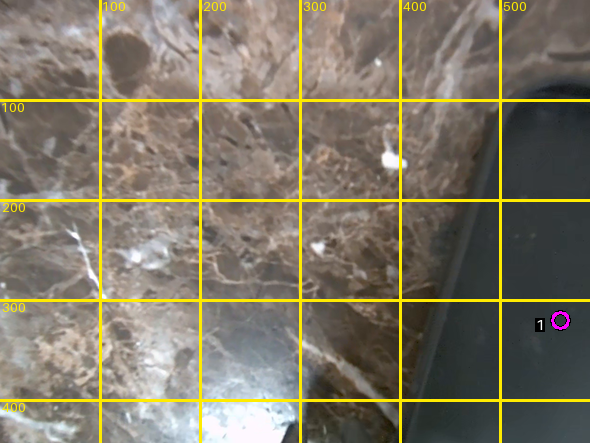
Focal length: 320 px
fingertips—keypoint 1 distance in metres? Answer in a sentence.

From the fingertips, the distance to keypoint 1 comes to 0.07 metres.

